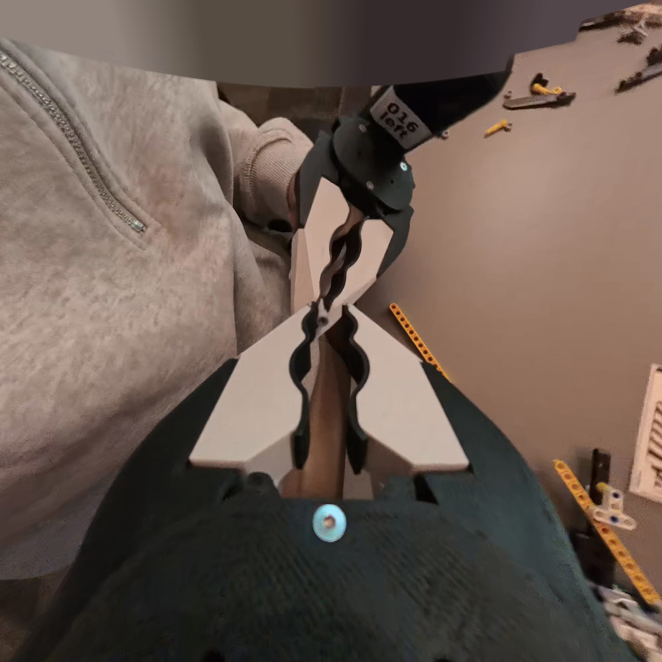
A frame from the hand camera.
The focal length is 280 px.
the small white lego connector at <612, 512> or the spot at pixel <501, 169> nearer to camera the small white lego connector at <612, 512>
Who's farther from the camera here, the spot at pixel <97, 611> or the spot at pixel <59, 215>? the spot at pixel <59, 215>
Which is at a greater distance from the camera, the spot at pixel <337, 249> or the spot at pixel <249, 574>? the spot at pixel <337, 249>
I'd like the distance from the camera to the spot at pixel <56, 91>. 123 millimeters
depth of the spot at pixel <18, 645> 1130 millimeters
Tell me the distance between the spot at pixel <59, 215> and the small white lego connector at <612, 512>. 384 millimeters
